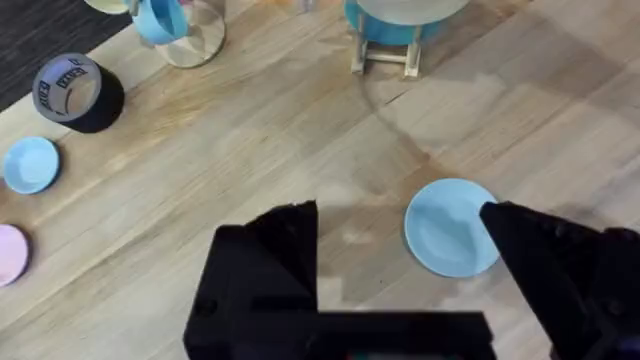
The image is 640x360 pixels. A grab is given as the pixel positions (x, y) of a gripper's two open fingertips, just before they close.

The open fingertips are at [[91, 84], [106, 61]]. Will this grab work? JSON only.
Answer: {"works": true}

